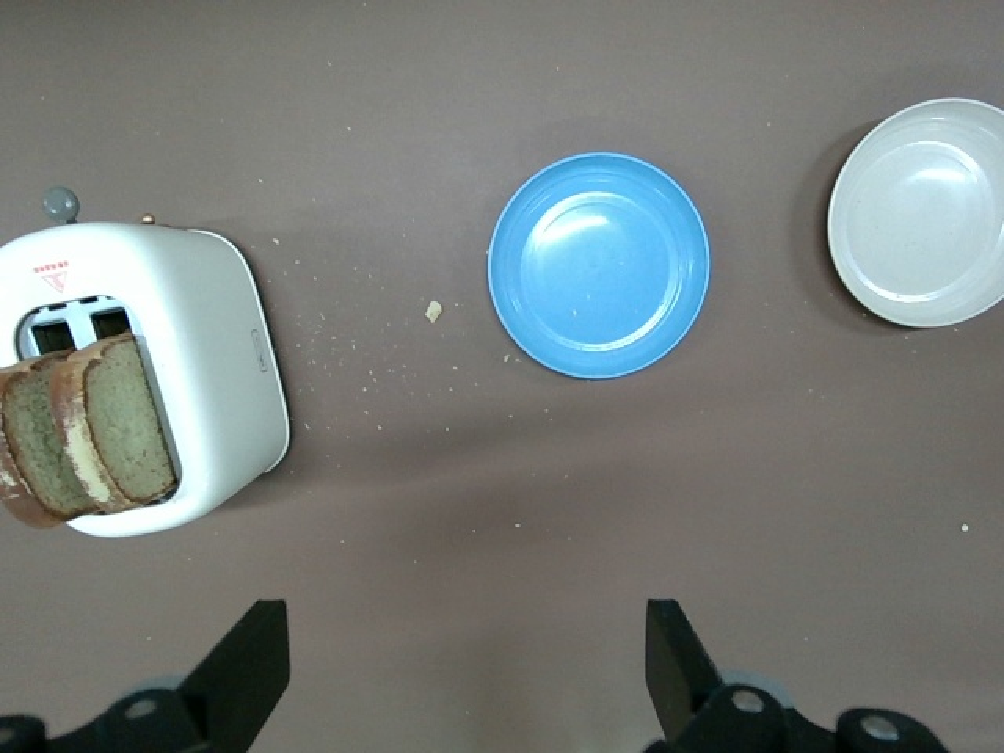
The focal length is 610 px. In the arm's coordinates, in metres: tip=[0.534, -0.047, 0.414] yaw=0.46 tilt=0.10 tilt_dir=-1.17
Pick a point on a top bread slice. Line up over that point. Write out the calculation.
Top bread slice: pixel (105, 416)
Spot straight below the gripper: (499, 363)
Offset right in the image: about -0.237 m
Offset up in the image: about 0.007 m, after correcting for the viewing angle (in raw pixels, the point is below the landing spot)
Image right, in the arm's axes = (cos(yaw), sin(yaw)) = (cos(0.46), sin(0.46)) = (0.896, 0.444)
Image up, in the arm's axes = (-sin(yaw), cos(yaw)) = (-0.444, 0.896)
Move = offset right * image right + offset up * image up = -0.237 * (0.896, 0.444) + 0.007 * (-0.444, 0.896) = (-0.215, -0.099) m
New position = tip + move = (0.534, -0.047) + (-0.215, -0.099) = (0.319, -0.146) m
Distance to move = sqrt((-0.215)^2 + (-0.099)^2) = 0.237 m
Already lined up (within 0.02 m)? 0.237 >= 0.02, so no
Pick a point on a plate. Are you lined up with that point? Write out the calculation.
Plate: pixel (598, 254)
Spot straight below the gripper: (499, 363)
Offset right in the image: about 0.093 m
Offset up in the image: about 0.099 m
Image right, in the arm's axes = (cos(yaw), sin(yaw)) = (cos(0.46), sin(0.46)) = (0.896, 0.444)
Image up, in the arm's axes = (-sin(yaw), cos(yaw)) = (-0.444, 0.896)
Move = offset right * image right + offset up * image up = 0.093 * (0.896, 0.444) + 0.099 * (-0.444, 0.896) = (0.039, 0.130) m
New position = tip + move = (0.534, -0.047) + (0.039, 0.130) = (0.573, 0.083) m
Distance to move = sqrt(0.039^2 + 0.130^2) = 0.136 m
Lined up (within 0.02 m)? 0.136 >= 0.02, so no
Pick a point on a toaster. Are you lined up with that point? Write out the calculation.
Toaster: pixel (82, 283)
Spot straight below the gripper: (499, 363)
Offset right in the image: about -0.275 m
Offset up in the image: about 0.086 m
Image right, in the arm's axes = (cos(yaw), sin(yaw)) = (cos(0.46), sin(0.46)) = (0.896, 0.444)
Image up, in the arm's axes = (-sin(yaw), cos(yaw)) = (-0.444, 0.896)
Move = offset right * image right + offset up * image up = -0.275 * (0.896, 0.444) + 0.086 * (-0.444, 0.896) = (-0.285, -0.045) m
New position = tip + move = (0.534, -0.047) + (-0.285, -0.045) = (0.249, -0.092) m
Distance to move = sqrt((-0.285)^2 + (-0.045)^2) = 0.289 m
Lined up (within 0.02 m)? 0.289 >= 0.02, so no
